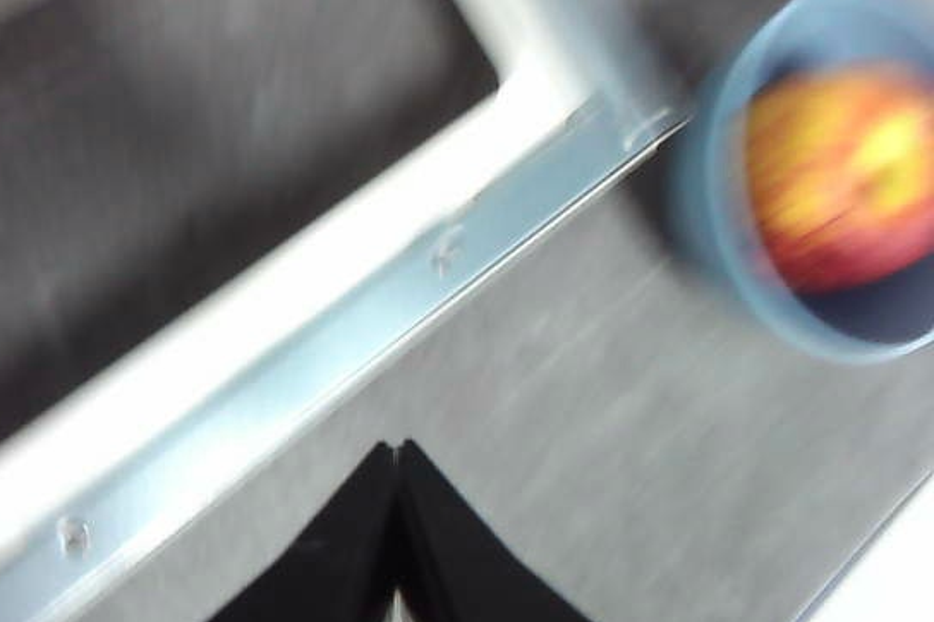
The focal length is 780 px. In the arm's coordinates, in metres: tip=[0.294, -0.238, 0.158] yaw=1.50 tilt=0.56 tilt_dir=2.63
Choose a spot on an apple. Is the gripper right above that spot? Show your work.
Apple: pixel (840, 177)
Going straight down, the gripper lands at: (312, 431)
Gap right in the picture: about 0.158 m
Gap up in the picture: about 0.075 m
Picture right, in the arm's axes = (cos(yaw), sin(yaw)) = (cos(1.50), sin(1.50)) = (0.071, 0.997)
Picture up, in the arm's axes = (-sin(yaw), cos(yaw)) = (-0.997, 0.071)
Move = gap right * picture right + gap up * picture up = 0.158 * (0.071, 0.997) + 0.075 * (-0.997, 0.071) = (-0.064, 0.163) m
New position = tip + move = (0.294, -0.238) + (-0.064, 0.163) = (0.230, -0.075) m
Distance to move = sqrt((-0.064)^2 + 0.163^2) = 0.175 m
Lined up (within 0.02 m)? 0.175 >= 0.02, so no
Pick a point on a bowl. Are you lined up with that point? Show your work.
Bowl: pixel (720, 229)
Going straight down, the gripper lands at: (312, 431)
Gap right in the picture: about 0.128 m
Gap up in the picture: about 0.061 m
Picture right, in the arm's axes = (cos(yaw), sin(yaw)) = (cos(1.50), sin(1.50)) = (0.071, 0.997)
Picture up, in the arm's axes = (-sin(yaw), cos(yaw)) = (-0.997, 0.071)
Move = gap right * picture right + gap up * picture up = 0.128 * (0.071, 0.997) + 0.061 * (-0.997, 0.071) = (-0.052, 0.132) m
New position = tip + move = (0.294, -0.238) + (-0.052, 0.132) = (0.242, -0.106) m
Distance to move = sqrt((-0.052)^2 + 0.132^2) = 0.142 m
Lined up (within 0.02 m)? 0.142 >= 0.02, so no
